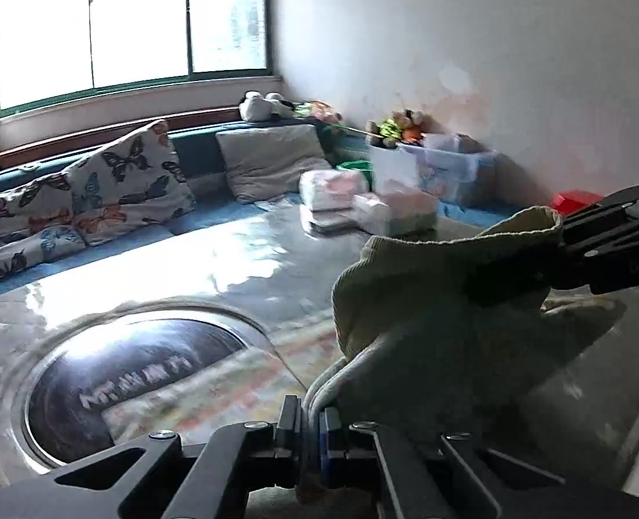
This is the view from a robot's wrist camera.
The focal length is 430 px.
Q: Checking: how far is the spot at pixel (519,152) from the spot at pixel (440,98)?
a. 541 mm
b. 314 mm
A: a
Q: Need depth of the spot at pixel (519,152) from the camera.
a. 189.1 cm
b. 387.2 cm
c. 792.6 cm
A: a
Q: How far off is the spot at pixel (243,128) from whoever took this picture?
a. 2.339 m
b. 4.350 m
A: a
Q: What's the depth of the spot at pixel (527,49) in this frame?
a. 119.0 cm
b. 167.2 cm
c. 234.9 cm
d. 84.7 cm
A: b
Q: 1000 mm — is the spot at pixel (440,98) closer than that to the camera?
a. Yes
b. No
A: b
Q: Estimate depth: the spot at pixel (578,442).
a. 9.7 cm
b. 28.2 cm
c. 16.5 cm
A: b
